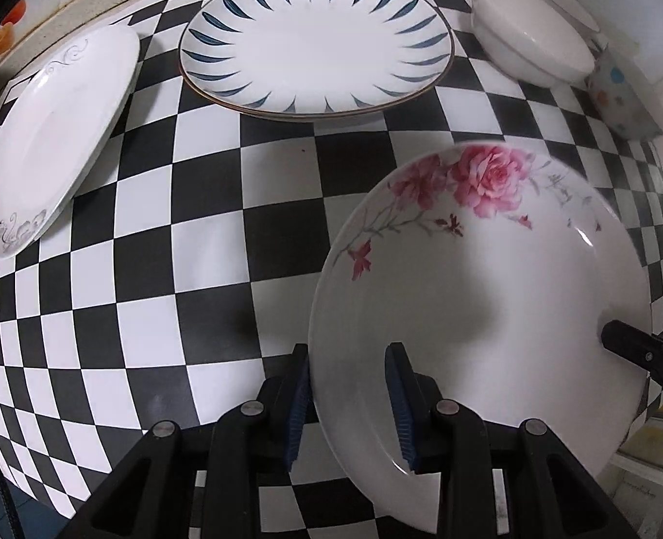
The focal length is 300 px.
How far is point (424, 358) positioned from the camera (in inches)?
5.76

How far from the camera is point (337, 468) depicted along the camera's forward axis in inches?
5.79

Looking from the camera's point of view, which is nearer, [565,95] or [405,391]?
[405,391]

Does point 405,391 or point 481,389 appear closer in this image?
point 405,391

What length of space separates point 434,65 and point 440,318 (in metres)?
0.170

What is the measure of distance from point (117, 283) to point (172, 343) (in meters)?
0.054

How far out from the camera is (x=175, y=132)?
164 millimetres

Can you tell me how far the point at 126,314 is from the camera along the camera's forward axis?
0.493 ft

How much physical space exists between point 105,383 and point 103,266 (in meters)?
0.077

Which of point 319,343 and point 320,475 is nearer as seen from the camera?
point 319,343

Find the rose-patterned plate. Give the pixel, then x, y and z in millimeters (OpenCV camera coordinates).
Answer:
(486,293), at (89, 14, 156)

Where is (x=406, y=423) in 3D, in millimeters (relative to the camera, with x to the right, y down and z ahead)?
(22, 45, 77)

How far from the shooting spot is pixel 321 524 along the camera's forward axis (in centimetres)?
14.1

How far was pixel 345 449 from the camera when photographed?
111 mm

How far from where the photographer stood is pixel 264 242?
0.525 feet

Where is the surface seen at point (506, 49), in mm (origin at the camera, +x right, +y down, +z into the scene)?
(147, -190, 169)

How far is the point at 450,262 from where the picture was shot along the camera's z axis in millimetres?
154

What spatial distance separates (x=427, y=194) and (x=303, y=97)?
0.338ft
